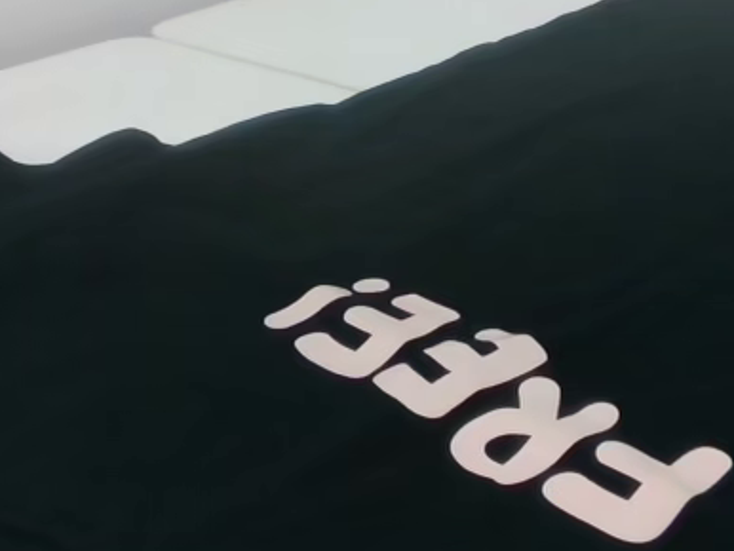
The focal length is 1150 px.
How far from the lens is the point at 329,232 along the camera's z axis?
0.481 metres

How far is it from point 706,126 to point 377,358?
9.37 inches

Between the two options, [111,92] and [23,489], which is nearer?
[23,489]

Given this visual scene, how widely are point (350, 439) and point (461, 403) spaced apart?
1.44 inches

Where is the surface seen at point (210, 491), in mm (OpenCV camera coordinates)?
(-45, 61, 332)

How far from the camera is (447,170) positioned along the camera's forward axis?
0.526 m

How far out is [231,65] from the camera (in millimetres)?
726

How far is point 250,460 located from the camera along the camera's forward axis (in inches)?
13.51

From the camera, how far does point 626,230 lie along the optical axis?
0.451 meters

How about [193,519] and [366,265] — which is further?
[366,265]

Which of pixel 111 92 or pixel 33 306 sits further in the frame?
pixel 111 92

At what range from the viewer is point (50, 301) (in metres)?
0.447

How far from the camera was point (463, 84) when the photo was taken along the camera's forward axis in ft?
2.054

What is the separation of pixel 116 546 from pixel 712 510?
0.157m

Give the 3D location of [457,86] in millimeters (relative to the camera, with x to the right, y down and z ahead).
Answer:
(49, -103, 624)

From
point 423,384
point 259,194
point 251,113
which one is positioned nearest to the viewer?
point 423,384

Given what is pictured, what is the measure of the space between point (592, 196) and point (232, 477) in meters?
0.219

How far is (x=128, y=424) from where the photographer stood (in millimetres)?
367

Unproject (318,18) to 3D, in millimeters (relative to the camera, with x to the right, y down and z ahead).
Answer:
(-34, -182, 808)

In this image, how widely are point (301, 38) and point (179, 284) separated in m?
0.352

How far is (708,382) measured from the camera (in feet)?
1.157

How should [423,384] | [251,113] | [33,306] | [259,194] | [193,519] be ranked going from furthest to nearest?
[251,113] > [259,194] > [33,306] > [423,384] > [193,519]

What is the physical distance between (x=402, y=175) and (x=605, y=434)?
8.61 inches
